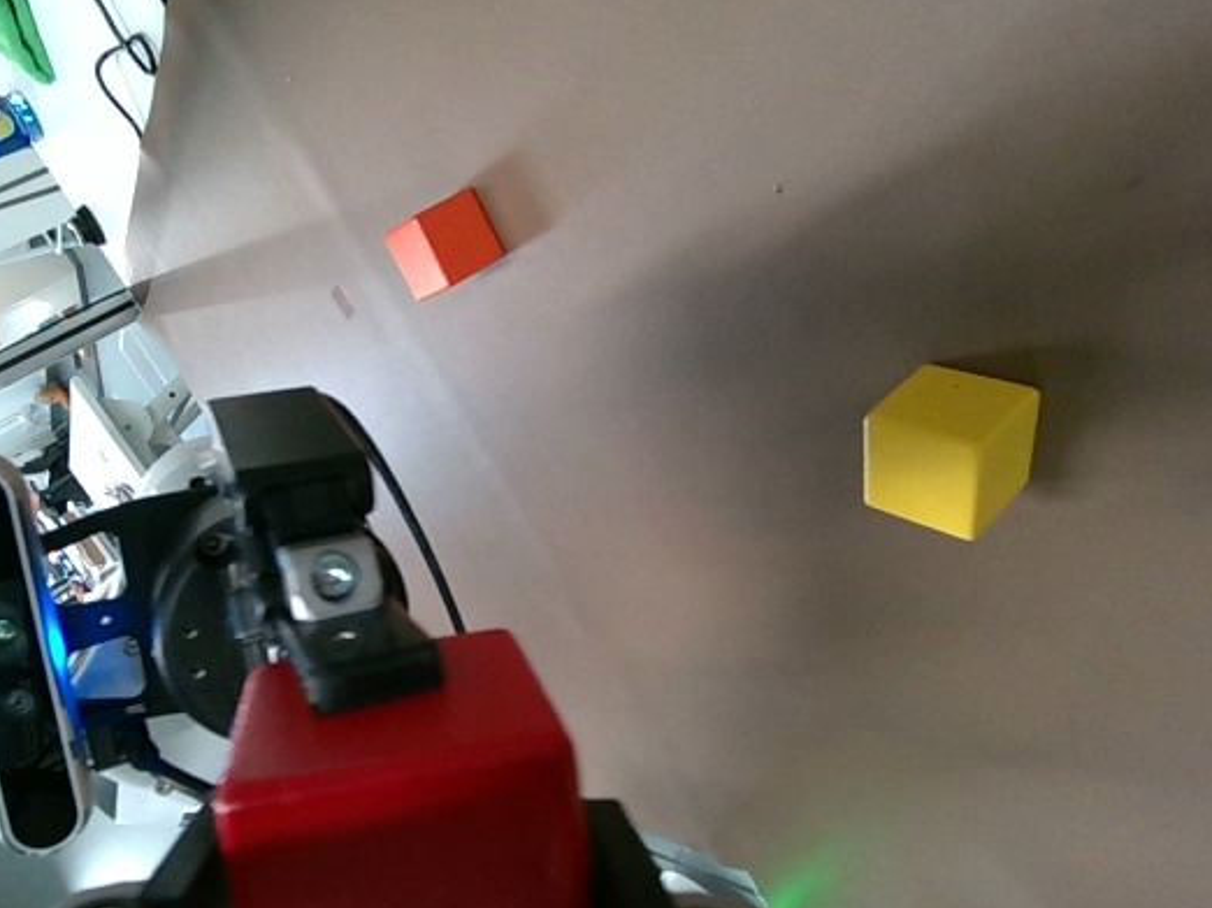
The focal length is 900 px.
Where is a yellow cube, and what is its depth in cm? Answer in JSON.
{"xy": [950, 449], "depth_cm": 33.8}
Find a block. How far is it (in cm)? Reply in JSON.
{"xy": [407, 869], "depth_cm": 13.3}
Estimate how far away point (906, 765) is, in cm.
54.5
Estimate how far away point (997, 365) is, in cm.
36.0
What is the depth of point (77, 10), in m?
0.902
